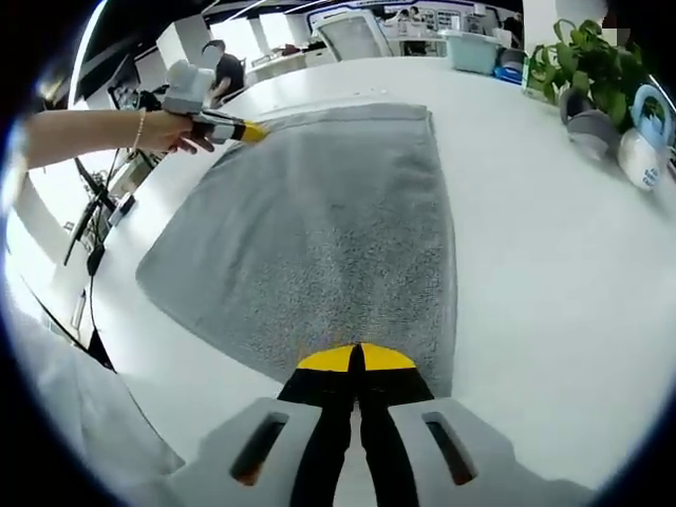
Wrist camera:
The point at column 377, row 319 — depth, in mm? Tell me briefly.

About 126 mm from the camera.

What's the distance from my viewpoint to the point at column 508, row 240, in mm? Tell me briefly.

Its depth is about 139 mm.

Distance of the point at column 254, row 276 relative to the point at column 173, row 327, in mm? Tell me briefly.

They're about 106 mm apart.

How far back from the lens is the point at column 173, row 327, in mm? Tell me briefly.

150 mm, roughly.

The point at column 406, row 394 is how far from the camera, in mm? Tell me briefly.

Depth: 65 mm.

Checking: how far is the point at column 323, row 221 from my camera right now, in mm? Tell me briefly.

That's 178 mm.

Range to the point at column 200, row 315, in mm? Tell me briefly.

That's 152 mm.

